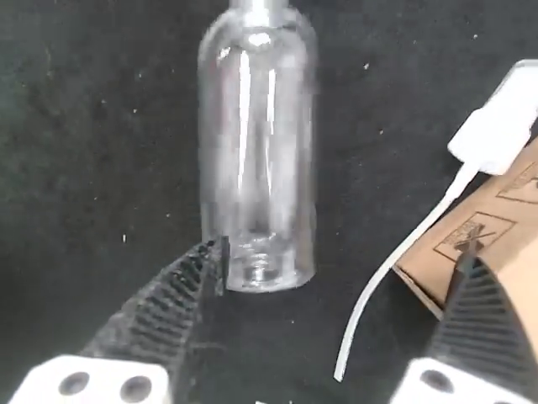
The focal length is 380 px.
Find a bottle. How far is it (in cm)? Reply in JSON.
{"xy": [256, 58], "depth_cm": 14.0}
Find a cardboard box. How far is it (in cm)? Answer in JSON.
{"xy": [499, 214], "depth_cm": 13.8}
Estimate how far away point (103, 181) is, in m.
0.160
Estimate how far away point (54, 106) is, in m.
0.155
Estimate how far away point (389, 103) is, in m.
0.157
